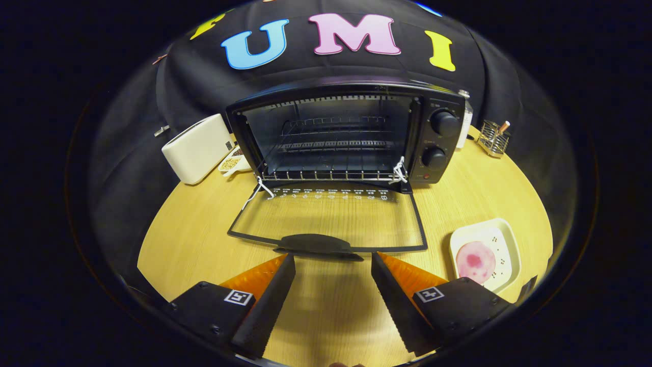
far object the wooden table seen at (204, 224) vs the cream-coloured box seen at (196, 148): the cream-coloured box
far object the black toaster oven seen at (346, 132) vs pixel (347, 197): the black toaster oven seen at (346, 132)
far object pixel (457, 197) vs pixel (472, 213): pixel (457, 197)
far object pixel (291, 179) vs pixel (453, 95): pixel (291, 179)
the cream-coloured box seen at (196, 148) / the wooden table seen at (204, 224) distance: 23 cm
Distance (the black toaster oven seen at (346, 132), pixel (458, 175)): 28 cm
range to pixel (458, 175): 30 cm
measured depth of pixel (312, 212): 27 cm
